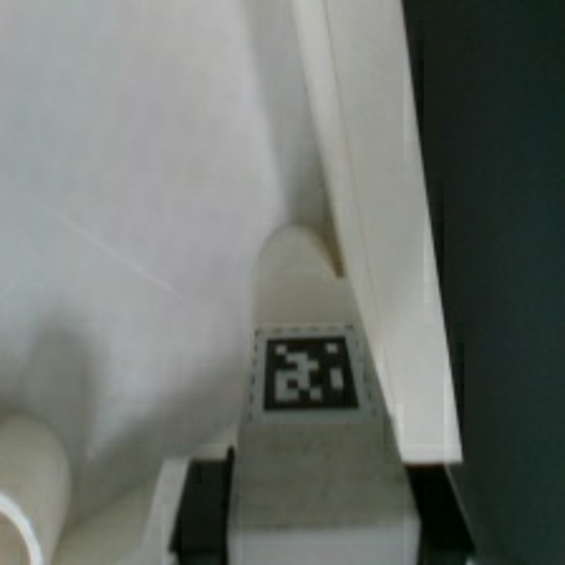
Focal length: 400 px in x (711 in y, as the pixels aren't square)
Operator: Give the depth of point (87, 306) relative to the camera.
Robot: 0.149 m
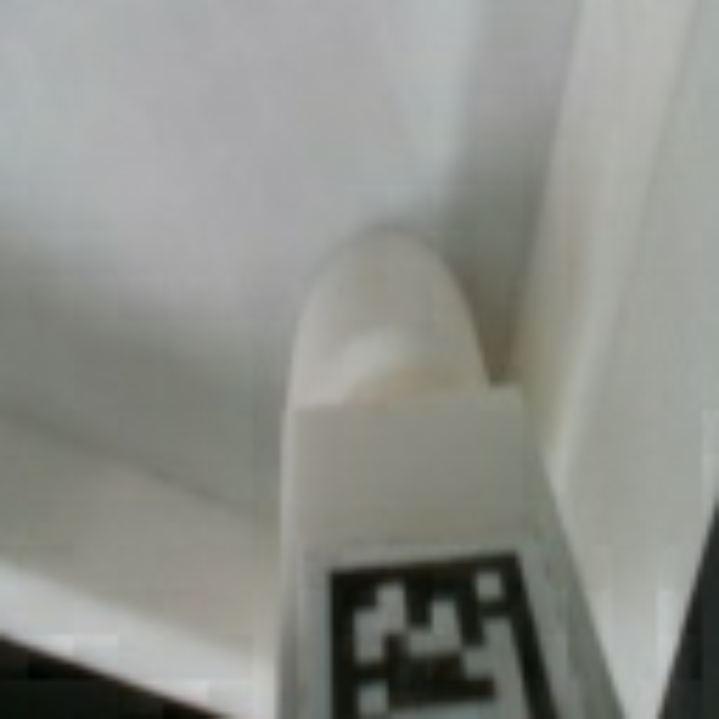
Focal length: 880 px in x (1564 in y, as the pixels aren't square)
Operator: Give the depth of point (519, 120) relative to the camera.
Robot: 0.142 m
